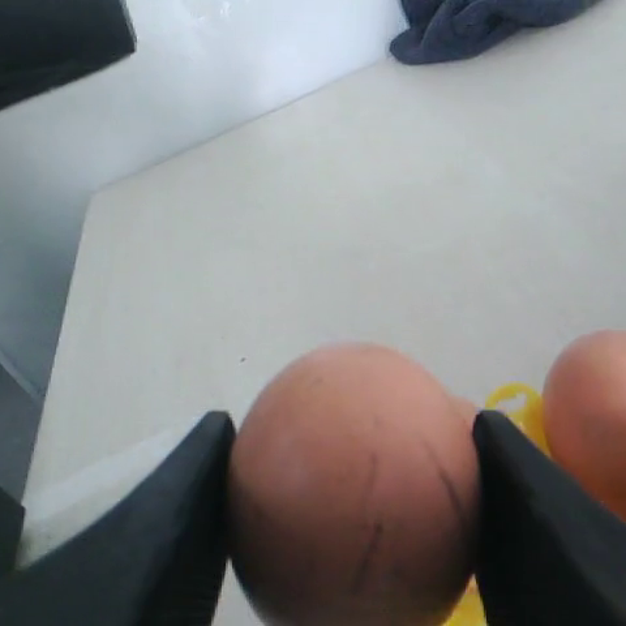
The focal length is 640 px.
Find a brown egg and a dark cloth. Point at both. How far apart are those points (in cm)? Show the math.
Brown egg: at (352, 483), depth ≈ 8.7 cm
Dark cloth: at (447, 29), depth ≈ 55.2 cm
Difference across the image ≈ 25.8 cm
Depth difference = 55.2 - 8.7 = 46.5 cm
Distance = √(difference across the image² + depth difference²) = √(25.8² + 46.5²) = 53.2 cm
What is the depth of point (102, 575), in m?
0.07
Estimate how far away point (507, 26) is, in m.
0.55
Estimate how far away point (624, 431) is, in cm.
15.6
